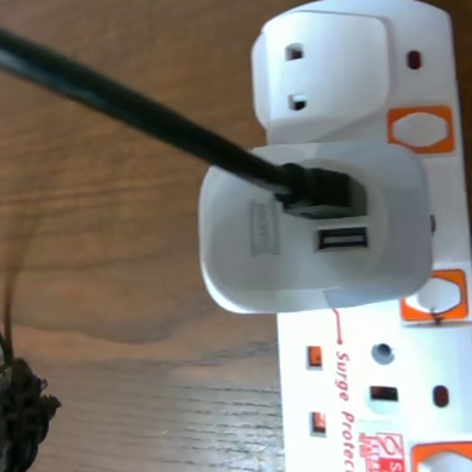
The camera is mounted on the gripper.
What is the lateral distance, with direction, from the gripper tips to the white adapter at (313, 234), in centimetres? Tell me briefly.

Should be 1.7 cm to the right.

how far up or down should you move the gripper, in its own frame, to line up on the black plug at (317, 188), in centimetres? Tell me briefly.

Shift 3.8 cm up.

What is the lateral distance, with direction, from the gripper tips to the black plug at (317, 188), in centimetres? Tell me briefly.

Should be 1.4 cm to the right.

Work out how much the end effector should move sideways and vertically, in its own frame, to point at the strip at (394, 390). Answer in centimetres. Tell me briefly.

You'd move 4.7 cm to the right and 4.1 cm down.

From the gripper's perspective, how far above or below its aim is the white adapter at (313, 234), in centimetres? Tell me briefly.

The white adapter at (313, 234) is 1.5 cm up.

